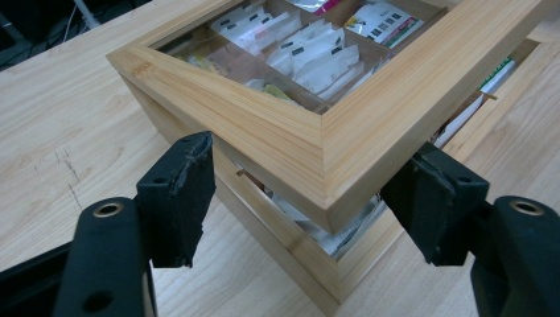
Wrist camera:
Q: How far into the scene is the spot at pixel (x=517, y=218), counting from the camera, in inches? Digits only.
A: 2.5
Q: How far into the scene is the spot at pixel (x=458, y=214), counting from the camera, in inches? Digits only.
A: 2.8
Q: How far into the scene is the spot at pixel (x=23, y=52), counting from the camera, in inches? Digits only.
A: 63.1
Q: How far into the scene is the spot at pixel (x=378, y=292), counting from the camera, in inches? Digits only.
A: 7.2
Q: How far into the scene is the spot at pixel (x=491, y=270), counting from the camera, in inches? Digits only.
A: 2.6
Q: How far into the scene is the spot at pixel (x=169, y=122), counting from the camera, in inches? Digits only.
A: 8.4
